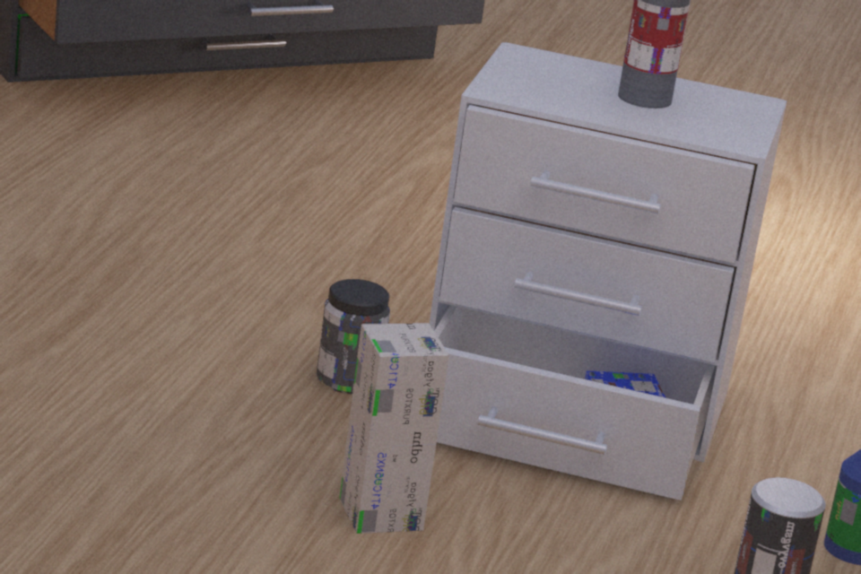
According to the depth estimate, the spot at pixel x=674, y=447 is 8 ft from the camera.
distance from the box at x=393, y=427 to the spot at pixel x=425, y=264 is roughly 2 ft
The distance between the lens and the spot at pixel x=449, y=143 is 11 ft.
